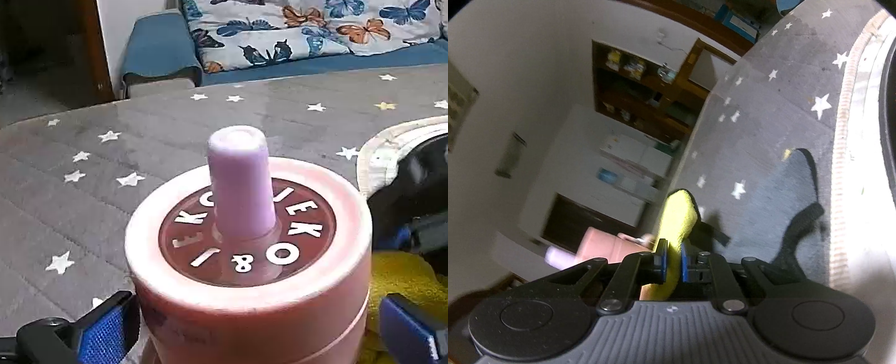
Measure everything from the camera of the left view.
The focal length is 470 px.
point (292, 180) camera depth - 15.3 cm
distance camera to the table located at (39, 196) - 45.8 cm
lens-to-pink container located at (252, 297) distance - 11.8 cm
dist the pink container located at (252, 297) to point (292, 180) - 4.9 cm
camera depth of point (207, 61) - 181.6 cm
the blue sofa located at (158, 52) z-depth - 148.7 cm
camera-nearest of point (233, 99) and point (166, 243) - point (166, 243)
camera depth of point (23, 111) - 293.4 cm
